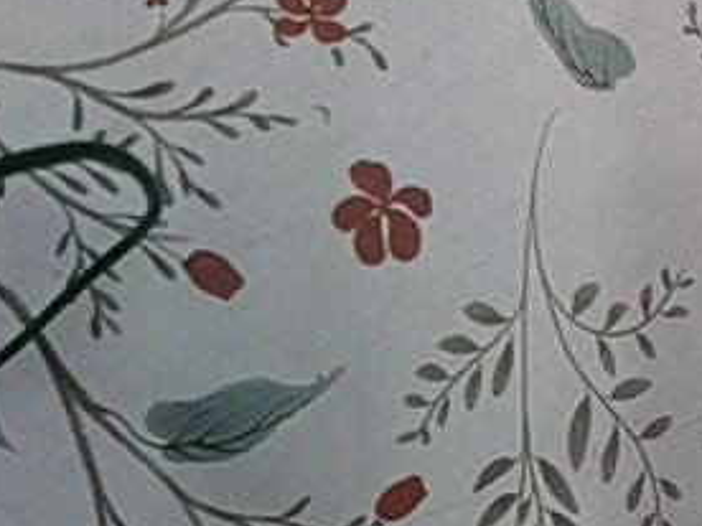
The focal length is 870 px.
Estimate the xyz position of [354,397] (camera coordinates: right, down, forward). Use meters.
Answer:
(0.001, 0.022, 0.142)

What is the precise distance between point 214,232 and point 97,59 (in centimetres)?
3.4

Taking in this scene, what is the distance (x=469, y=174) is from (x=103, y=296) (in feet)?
0.209

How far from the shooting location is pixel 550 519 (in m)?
0.149

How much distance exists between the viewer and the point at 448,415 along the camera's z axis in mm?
145

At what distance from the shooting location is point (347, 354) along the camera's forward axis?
0.141 m

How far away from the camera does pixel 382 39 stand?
14.3cm

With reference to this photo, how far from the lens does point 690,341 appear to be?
6.12 inches

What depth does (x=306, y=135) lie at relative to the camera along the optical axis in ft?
0.460

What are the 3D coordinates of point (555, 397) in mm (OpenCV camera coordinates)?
(36, 23, 149)

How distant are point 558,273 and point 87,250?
79mm

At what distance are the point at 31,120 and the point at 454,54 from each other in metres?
0.071

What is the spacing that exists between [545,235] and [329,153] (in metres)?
0.040

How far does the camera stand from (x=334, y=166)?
141 mm

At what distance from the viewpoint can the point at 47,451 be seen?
0.131 metres

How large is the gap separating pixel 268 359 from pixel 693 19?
0.103 metres

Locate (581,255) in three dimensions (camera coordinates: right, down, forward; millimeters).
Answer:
(41, -2, 150)

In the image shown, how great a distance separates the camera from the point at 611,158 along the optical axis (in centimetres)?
15.2
